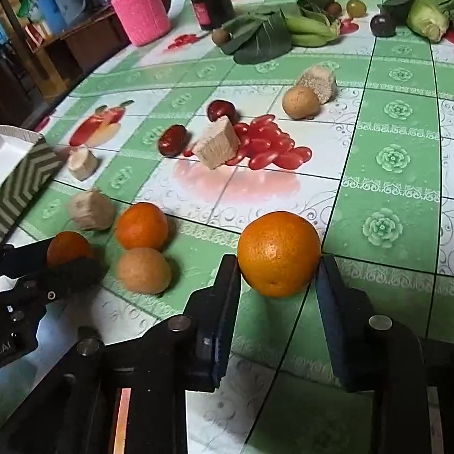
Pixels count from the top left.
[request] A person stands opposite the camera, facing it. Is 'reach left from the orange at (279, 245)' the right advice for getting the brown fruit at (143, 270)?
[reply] No.
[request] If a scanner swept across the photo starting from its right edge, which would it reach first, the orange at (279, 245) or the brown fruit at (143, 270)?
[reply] The orange.
